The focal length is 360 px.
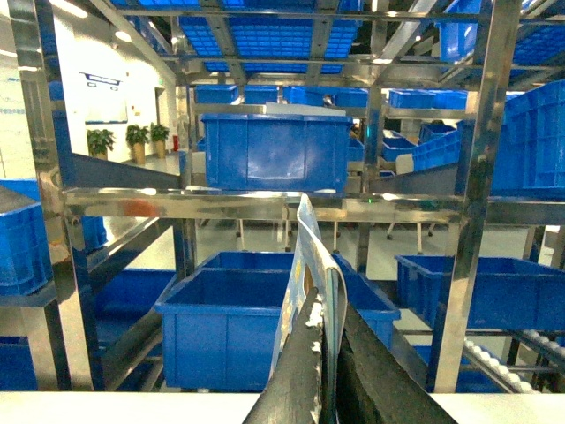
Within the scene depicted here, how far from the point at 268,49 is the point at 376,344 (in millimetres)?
995

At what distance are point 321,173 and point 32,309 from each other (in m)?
0.61

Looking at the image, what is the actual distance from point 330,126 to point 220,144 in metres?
0.25

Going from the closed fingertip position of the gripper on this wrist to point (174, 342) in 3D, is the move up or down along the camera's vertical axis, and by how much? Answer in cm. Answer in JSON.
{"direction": "down", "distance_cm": 21.6}

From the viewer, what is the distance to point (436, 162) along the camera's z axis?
1.04 meters

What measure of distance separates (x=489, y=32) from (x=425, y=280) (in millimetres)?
781

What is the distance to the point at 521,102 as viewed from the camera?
0.58 meters

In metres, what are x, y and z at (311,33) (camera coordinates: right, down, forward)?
(0.049, -0.438, 0.834)

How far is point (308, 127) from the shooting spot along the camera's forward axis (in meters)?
0.80

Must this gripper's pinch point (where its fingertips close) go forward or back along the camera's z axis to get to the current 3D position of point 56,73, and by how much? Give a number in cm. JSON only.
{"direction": "forward", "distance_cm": 41.3}

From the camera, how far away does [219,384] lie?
692mm

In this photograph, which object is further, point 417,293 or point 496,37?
point 417,293

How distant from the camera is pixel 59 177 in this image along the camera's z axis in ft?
1.74

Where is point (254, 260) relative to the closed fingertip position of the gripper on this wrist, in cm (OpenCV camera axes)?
(-14.2, 13.1, 122.6)

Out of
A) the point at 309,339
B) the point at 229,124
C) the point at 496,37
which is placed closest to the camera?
the point at 309,339

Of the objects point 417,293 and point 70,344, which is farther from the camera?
point 417,293

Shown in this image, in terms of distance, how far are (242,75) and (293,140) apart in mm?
416

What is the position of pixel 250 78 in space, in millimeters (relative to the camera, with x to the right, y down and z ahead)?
(-130, -457, 1151)

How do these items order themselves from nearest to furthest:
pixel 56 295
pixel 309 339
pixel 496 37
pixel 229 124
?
1. pixel 309 339
2. pixel 496 37
3. pixel 56 295
4. pixel 229 124

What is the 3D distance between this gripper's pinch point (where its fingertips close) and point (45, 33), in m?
0.59

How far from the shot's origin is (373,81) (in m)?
1.13

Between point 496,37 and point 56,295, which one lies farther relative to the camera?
point 56,295

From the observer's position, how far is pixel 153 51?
879mm

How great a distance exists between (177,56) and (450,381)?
0.99 m

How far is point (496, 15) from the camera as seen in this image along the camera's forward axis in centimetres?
45.7

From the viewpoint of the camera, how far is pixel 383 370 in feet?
0.22

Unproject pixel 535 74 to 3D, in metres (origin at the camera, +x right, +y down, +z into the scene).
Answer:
(0.719, -0.424, 1.037)
